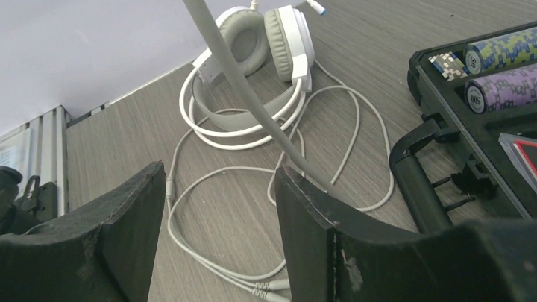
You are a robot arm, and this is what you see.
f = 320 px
Operator: Robot, how far are your fingertips from the black case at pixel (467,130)?
A. 90 centimeters B. 168 centimeters C. 49 centimeters D. 26 centimeters
Robot: D. 26 centimeters
Operator: In the direction the gripper is pointing, how far off is the white over-ear headset at pixel (256,33)?
A. 54 centimeters B. 35 centimeters
Robot: B. 35 centimeters
Operator: What lateral correction lines the TCP up with the white over-ear headset at pixel (256,33)?
A. 5 centimeters to the left B. 5 centimeters to the right
Robot: B. 5 centimeters to the right
